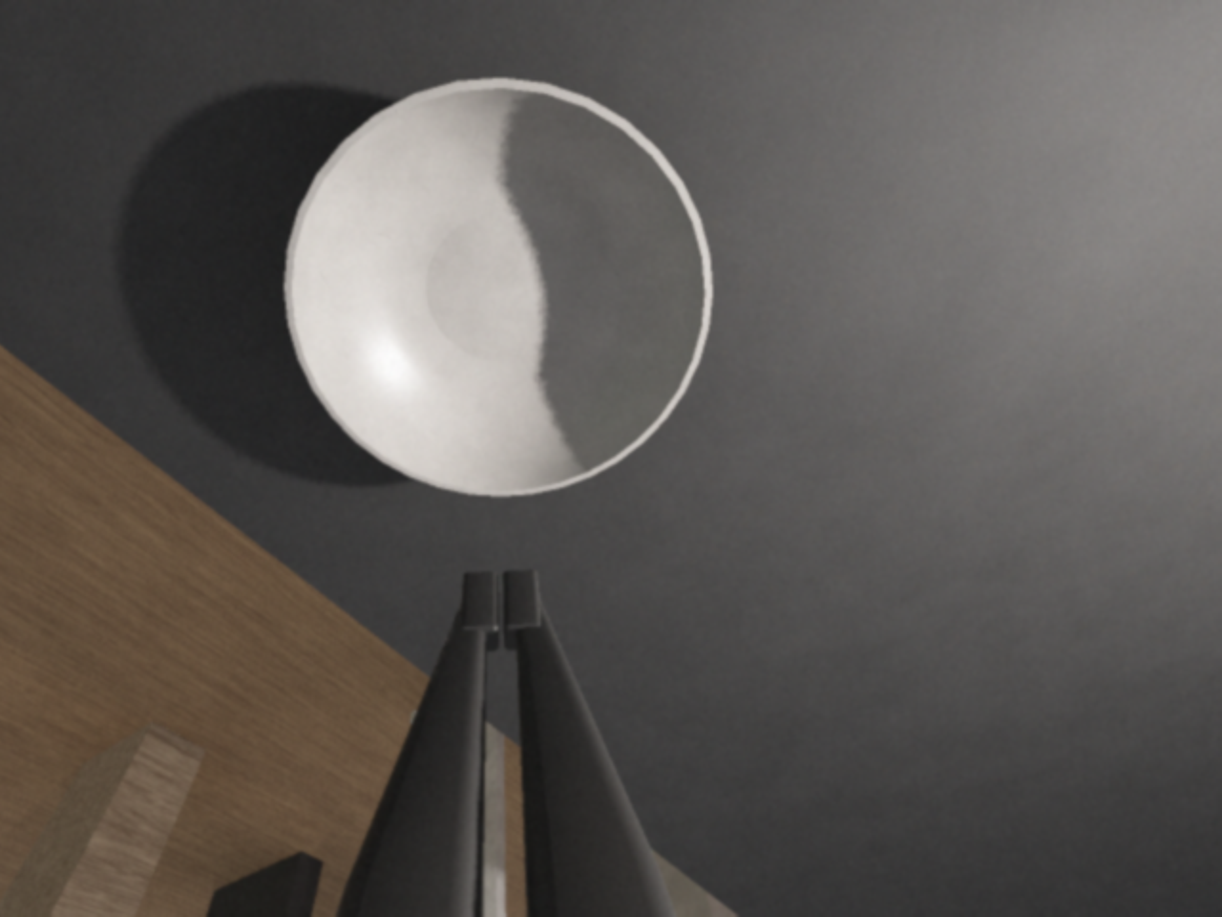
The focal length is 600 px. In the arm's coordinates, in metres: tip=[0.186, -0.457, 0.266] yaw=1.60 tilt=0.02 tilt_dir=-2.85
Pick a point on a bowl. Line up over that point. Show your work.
Bowl: at (499, 287)
Going straight down, the gripper lands at: (499, 287)
Error right in the picture: about 0.000 m
Error up in the picture: about 0.000 m
Picture right, in the arm's axes = (cos(yaw), sin(yaw)) = (cos(1.60), sin(1.60)) = (-0.029, 1.000)
Picture up, in the arm's axes = (-sin(yaw), cos(yaw)) = (-1.000, -0.029)
Move = error right * picture right + error up * picture up = 0.000 * (-0.029, 1.000) + 0.000 * (-1.000, -0.029) = (0.000, 0.000) m
Target = tip + move = (0.186, -0.457) + (0.000, 0.000) = (0.186, -0.457) m
Distance to move = sqrt(0.000^2 + 0.000^2) = 0.000 m
Lined up to begin with (within 0.02 m)? 0.000 < 0.02, so yes
